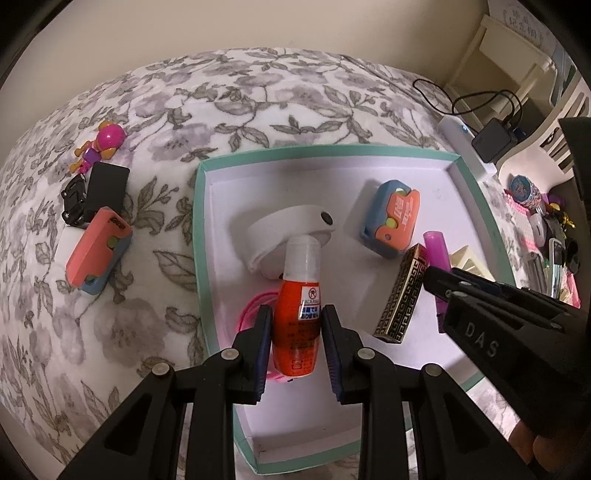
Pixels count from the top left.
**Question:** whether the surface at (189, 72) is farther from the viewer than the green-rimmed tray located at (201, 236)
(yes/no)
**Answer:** yes

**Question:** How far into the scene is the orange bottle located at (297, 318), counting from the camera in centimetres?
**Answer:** 10.9 centimeters

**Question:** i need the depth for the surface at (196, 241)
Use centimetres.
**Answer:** 14.1 centimeters

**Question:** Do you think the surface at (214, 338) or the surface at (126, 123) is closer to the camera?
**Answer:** the surface at (214, 338)

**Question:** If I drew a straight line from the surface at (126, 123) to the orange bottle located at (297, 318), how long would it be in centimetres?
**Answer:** 32.6 centimeters

